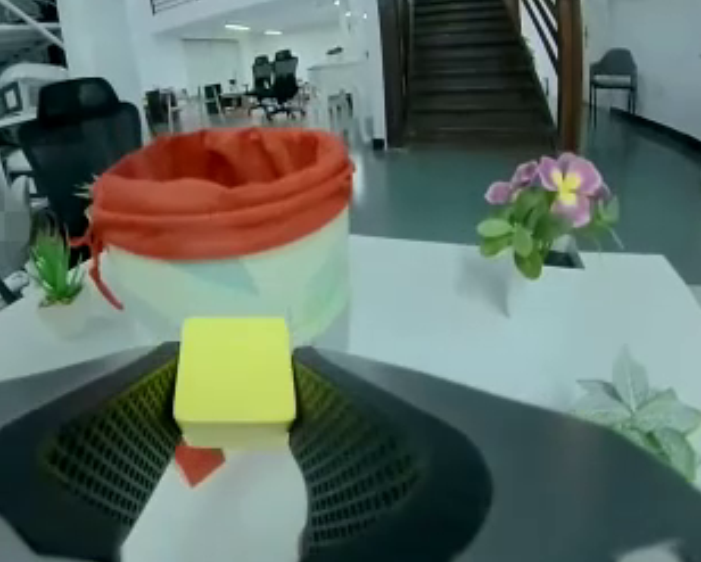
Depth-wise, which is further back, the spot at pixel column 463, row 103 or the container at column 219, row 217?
spot at pixel column 463, row 103
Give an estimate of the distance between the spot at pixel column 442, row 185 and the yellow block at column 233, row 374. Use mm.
2174
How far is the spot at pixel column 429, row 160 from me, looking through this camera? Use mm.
2489
